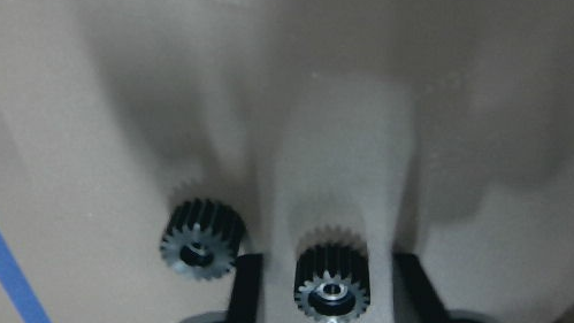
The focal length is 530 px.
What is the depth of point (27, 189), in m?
0.152
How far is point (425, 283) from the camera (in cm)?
13.7
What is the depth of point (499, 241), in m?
0.147
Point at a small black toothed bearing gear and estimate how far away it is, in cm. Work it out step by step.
Pixel: (205, 231)
Edge pixels: (190, 275), (215, 201)
Size in pixels = sqrt((215 - 190)**2 + (275 - 201)**2) = 78 px
True size ~ 2.2 cm
Distance from the camera = focal length * true size / size in pixels = 530 * 2.2 / 78 = 14.9 cm
